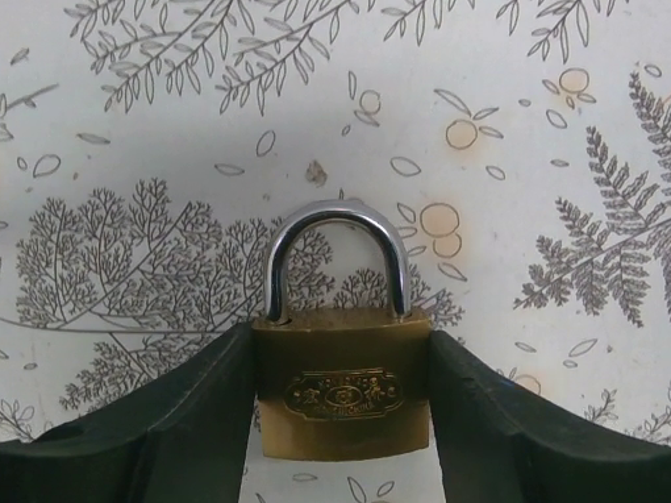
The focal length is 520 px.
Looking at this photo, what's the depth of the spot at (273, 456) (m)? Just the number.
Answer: 0.143
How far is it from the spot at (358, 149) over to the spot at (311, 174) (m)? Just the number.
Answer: 0.015
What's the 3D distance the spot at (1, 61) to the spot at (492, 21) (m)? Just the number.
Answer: 0.129
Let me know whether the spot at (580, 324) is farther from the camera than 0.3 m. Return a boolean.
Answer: False
